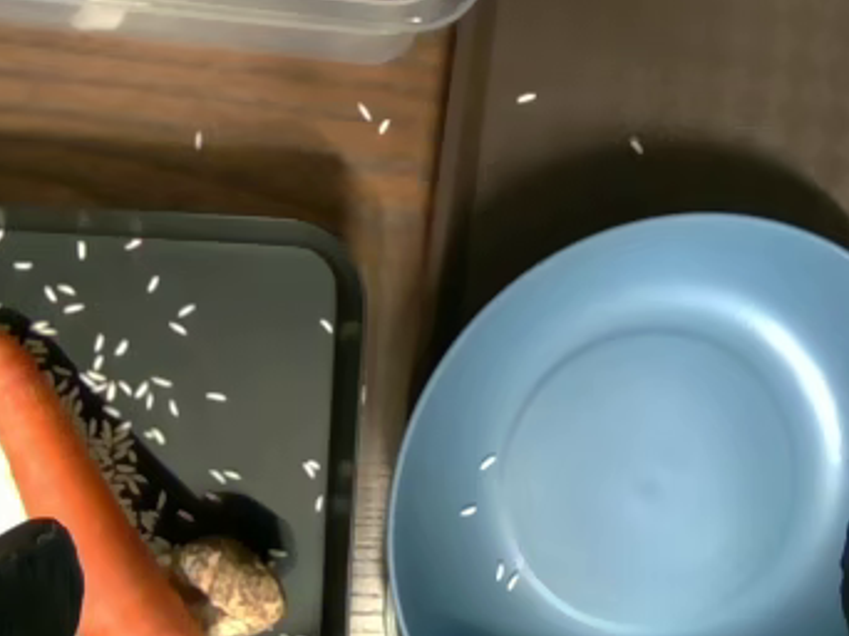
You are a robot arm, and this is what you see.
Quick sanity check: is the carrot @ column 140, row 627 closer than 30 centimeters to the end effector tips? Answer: Yes.
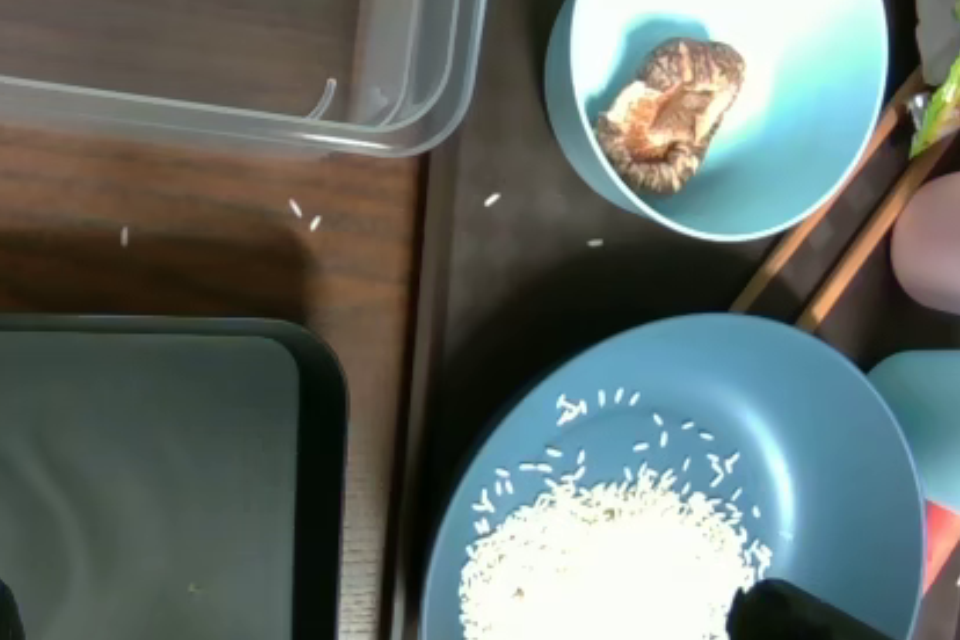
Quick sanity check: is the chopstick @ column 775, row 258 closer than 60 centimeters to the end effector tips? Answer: Yes.
